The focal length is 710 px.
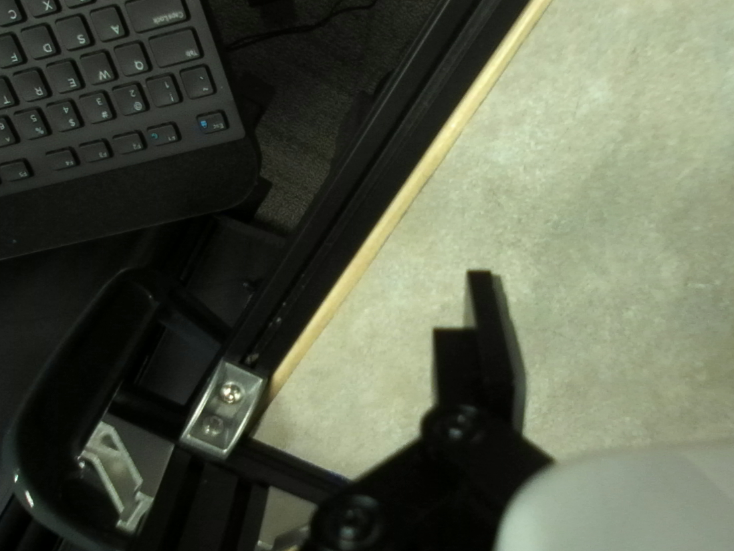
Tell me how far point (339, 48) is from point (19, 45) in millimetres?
759

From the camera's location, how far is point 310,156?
117.9 cm

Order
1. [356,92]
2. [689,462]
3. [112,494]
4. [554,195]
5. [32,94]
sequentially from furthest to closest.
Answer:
[356,92], [32,94], [112,494], [554,195], [689,462]

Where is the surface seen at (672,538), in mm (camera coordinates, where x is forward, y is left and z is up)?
(69, -30, -26)

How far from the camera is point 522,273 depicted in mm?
252

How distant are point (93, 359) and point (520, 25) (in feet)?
0.81

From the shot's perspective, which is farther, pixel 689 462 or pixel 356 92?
pixel 356 92

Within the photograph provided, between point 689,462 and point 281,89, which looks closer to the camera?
point 689,462

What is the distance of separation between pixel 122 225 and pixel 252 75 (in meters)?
0.72

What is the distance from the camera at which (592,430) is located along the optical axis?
28.8cm

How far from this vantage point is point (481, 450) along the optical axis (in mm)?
101

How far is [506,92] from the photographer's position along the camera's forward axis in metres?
0.22

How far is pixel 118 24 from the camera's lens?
1.213ft

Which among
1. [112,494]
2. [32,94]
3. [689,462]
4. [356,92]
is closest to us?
[689,462]

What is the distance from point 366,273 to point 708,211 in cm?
12.0

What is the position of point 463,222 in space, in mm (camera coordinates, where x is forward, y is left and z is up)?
(242, -33, 18)

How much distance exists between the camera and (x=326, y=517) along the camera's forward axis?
97 millimetres

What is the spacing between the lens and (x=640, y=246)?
0.804 feet

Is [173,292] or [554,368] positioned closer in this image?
[554,368]

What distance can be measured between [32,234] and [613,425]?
356 mm

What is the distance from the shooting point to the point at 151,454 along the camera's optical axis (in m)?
0.26

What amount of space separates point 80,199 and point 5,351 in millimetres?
411

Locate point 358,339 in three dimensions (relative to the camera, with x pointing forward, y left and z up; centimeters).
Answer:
(26.9, 0.3, -2.4)
